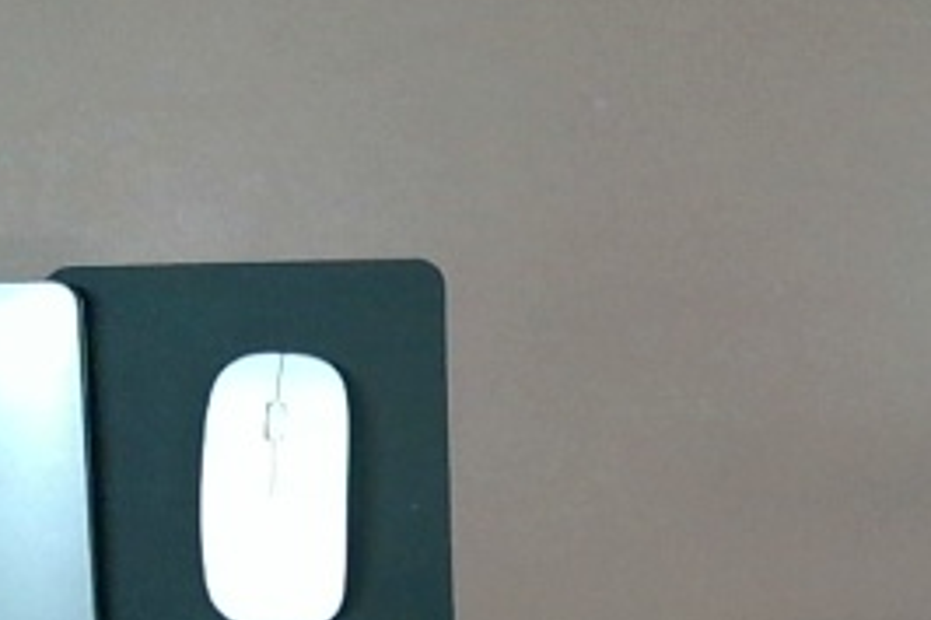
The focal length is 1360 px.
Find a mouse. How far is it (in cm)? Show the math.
Pixel: (274, 432)
Opposite edges: (201, 492), (348, 492)
Size in pixels = 348 - 201 = 147 px
True size ≈ 5.9 cm
Depth = focal length * true size / size in pixels = 1360 * 5.9 / 147 = 54.6 cm
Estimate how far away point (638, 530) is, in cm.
56.4
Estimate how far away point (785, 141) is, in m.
0.550
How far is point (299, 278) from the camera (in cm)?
55.1
